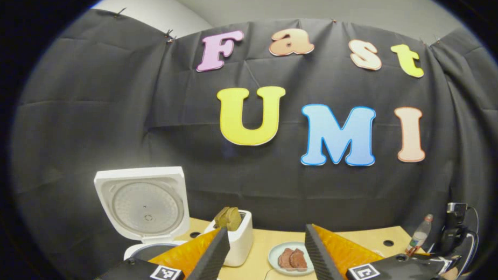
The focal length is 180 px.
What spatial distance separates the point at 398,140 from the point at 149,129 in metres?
1.435

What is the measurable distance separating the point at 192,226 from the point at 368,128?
1.074 meters

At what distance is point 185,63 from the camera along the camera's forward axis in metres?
1.004

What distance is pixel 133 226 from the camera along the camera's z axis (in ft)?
1.179

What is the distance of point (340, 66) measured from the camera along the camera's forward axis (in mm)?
701

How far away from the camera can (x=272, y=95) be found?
0.812 m

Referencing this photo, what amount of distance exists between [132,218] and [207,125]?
65.2 centimetres

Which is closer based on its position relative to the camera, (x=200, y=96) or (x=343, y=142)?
(x=343, y=142)

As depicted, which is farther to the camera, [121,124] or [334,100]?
[121,124]

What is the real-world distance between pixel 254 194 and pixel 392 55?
1.185m

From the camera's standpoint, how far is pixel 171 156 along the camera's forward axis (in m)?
0.967

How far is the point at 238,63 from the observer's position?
89.5cm

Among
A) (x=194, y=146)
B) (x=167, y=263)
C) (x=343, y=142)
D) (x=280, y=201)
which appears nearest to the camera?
(x=167, y=263)

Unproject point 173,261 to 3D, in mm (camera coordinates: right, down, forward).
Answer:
(-52, 86, 76)

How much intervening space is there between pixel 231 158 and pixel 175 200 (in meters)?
0.473

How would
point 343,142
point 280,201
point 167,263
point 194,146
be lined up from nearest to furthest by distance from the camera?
1. point 167,263
2. point 343,142
3. point 280,201
4. point 194,146

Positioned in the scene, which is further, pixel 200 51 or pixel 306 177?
pixel 200 51

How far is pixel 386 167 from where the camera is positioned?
2.009 ft

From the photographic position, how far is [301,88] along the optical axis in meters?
0.776

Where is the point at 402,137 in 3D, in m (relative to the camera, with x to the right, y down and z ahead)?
(0.727, -0.037, 0.579)

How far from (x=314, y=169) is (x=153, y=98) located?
3.725ft

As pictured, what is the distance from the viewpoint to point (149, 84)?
98.4 centimetres

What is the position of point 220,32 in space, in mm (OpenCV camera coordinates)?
(-214, -835, 956)
